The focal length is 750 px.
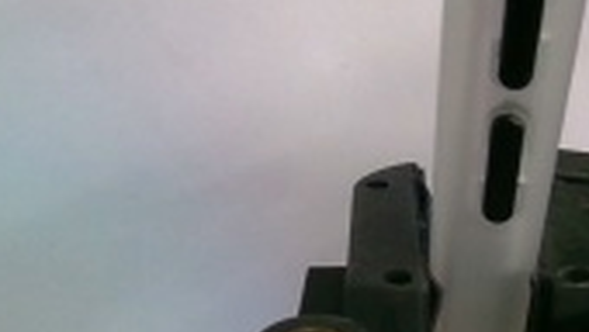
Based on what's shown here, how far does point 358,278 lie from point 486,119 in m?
0.02

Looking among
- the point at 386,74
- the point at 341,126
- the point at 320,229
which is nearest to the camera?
the point at 320,229

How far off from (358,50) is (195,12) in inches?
2.64

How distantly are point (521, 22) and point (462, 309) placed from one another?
3.4cm

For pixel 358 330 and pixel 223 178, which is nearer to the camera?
pixel 358 330

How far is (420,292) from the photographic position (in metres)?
0.08

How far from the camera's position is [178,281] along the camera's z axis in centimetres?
19.1

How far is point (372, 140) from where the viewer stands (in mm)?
260

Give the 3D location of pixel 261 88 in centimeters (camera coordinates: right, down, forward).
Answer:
(-0.9, -2.3, 23.7)

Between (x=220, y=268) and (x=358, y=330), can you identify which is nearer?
(x=358, y=330)

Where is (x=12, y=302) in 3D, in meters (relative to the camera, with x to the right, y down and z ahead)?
(-0.058, 0.029, 0.166)

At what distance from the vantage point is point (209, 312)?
19.2 centimetres

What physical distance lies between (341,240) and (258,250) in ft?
0.10

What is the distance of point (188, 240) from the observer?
0.649ft

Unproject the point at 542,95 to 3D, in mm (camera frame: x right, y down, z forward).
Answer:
(25, -7, 74)

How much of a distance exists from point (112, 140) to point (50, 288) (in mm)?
43

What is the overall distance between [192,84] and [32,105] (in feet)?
0.15

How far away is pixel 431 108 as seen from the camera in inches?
11.36

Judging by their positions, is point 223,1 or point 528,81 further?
point 223,1

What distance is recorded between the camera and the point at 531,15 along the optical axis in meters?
0.07

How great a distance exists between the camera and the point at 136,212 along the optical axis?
0.19 metres

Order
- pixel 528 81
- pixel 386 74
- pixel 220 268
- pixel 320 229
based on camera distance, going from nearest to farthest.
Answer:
pixel 528 81 < pixel 220 268 < pixel 320 229 < pixel 386 74

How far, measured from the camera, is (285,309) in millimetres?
207
